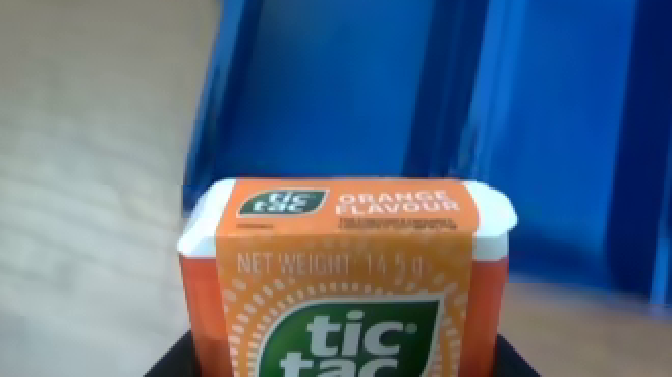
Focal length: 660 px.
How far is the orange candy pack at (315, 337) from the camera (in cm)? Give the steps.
Real size: about 3.3 cm
Endpoints: (194, 337), (493, 337)
Apparent size = 493 - 194 = 299 px
Depth = focal length * real size / apparent size = 660 * 3.3 / 299 = 7.3 cm
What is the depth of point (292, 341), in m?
0.073
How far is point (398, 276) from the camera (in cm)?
7.0
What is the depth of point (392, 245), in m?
0.068
